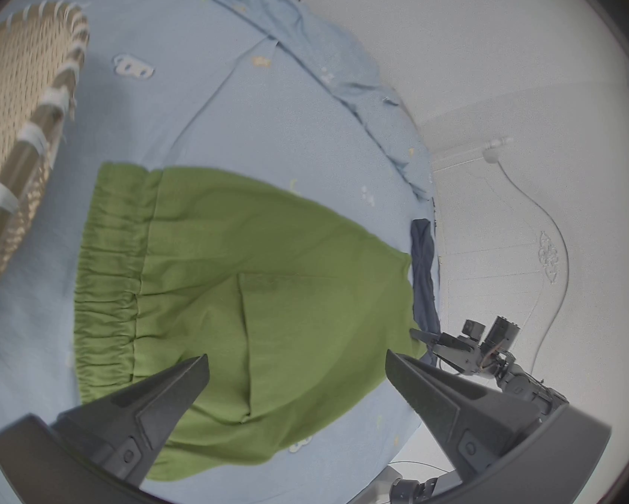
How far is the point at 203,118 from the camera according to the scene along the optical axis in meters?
0.151

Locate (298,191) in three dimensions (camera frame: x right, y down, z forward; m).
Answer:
(-0.019, -0.075, 0.235)

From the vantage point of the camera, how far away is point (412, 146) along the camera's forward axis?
576 mm

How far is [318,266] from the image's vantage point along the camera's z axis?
199 mm

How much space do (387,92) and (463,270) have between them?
821mm

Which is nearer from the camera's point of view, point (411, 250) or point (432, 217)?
point (411, 250)

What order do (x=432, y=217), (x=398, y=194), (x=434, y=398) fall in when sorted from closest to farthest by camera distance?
1. (x=434, y=398)
2. (x=398, y=194)
3. (x=432, y=217)

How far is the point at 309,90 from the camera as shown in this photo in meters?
0.301

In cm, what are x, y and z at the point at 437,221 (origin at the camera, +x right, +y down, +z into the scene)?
(68.7, -17.3, 98.5)

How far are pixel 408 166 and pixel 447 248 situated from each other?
0.557 metres

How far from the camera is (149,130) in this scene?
4.44 inches

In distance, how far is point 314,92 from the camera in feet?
1.015

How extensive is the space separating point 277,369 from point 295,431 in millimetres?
70

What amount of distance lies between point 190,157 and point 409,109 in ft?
5.640

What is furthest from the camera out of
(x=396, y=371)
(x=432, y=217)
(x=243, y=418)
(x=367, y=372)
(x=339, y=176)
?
(x=432, y=217)

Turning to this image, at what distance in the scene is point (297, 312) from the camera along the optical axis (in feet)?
0.538

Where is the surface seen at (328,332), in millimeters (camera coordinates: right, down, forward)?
(16, 84, 193)

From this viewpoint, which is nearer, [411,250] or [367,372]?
[367,372]

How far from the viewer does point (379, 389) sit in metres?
0.323

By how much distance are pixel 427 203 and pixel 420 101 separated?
965 mm

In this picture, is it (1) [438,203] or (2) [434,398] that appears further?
(1) [438,203]

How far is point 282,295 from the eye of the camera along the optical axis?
0.156 m

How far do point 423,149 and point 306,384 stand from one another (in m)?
0.886
